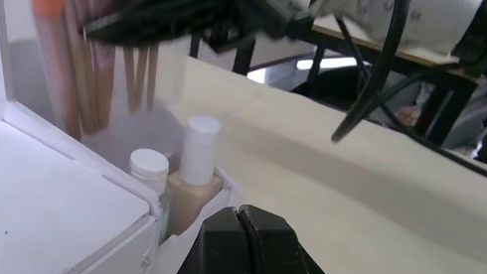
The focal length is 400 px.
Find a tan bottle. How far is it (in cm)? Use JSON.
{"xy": [195, 185], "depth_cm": 27.8}
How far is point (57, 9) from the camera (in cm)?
16.5
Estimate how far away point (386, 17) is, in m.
0.24
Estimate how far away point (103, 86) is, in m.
0.22
